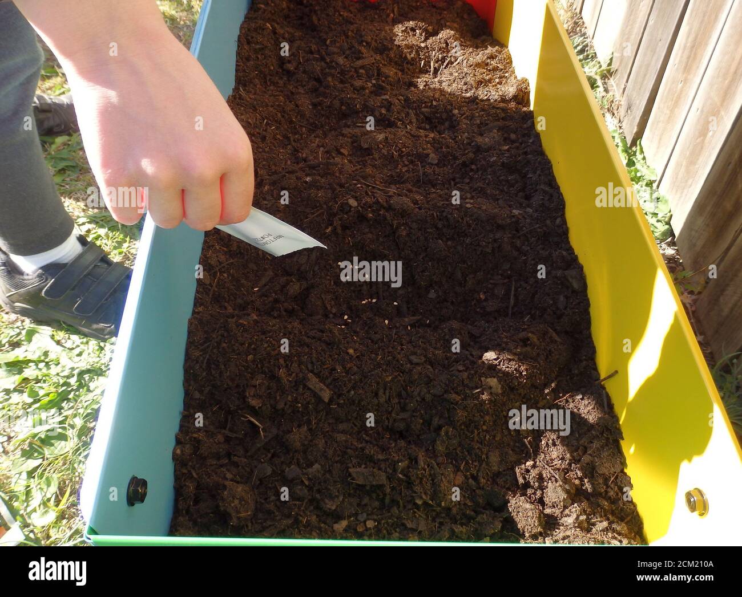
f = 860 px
Say the depth of the white sock.
87.8 centimetres
Compute the depth of the spot at pixel x=582, y=216 in camera coordinates.
82.9 centimetres
How far from the camera would you say the spot at pixel x=331, y=373 is?
74.0 centimetres
